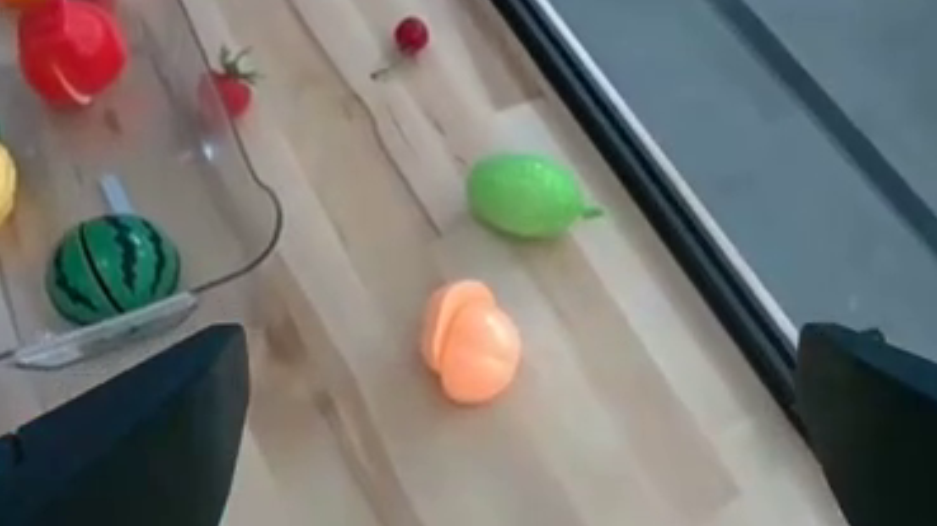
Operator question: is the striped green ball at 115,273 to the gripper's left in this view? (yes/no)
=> Yes.
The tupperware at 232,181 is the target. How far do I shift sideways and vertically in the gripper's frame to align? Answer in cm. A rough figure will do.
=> Left 15 cm; down 10 cm.
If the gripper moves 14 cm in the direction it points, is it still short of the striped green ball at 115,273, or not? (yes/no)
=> Yes.
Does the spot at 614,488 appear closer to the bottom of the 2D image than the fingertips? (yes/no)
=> Yes.
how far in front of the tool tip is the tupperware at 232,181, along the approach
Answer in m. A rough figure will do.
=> 0.37 m.
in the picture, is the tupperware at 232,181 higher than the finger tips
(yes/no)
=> Yes.
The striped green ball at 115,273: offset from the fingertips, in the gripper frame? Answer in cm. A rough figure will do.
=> Left 17 cm; down 10 cm; forward 24 cm.
